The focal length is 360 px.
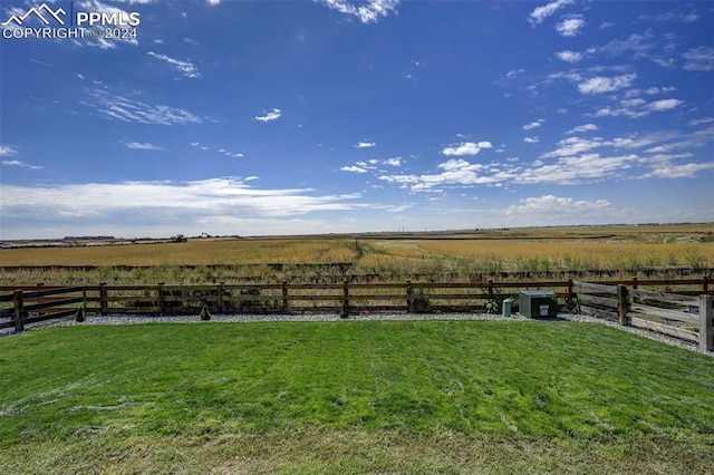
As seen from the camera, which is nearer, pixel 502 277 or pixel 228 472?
pixel 228 472

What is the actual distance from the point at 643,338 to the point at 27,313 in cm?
1779

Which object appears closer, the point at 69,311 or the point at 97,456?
the point at 97,456

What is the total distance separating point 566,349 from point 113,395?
25.1 ft

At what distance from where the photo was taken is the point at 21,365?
6602 mm

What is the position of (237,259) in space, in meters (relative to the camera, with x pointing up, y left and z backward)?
(-2.04, 11.24, -33.91)

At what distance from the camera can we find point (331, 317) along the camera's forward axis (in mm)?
11445

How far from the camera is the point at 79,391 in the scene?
5.11 metres

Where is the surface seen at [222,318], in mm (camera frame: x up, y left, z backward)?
(-2568, 4269, -11484)

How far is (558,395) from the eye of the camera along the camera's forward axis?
475 centimetres

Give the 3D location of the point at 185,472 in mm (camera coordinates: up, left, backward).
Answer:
(-2123, 1548, -3270)

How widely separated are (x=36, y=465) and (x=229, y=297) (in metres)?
9.00

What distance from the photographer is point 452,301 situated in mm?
14078

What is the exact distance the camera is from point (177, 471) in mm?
3293

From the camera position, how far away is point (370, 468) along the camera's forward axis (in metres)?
3.26

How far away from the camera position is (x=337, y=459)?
3398mm

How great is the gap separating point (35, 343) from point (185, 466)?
307 inches

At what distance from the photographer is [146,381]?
5.44 meters

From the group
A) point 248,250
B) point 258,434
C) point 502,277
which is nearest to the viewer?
point 258,434

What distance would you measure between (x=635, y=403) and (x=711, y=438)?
794mm

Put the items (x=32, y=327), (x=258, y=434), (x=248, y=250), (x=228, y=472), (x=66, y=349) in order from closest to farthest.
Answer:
(x=228, y=472), (x=258, y=434), (x=66, y=349), (x=32, y=327), (x=248, y=250)

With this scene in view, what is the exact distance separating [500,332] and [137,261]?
35.2m

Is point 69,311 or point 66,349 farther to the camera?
point 69,311
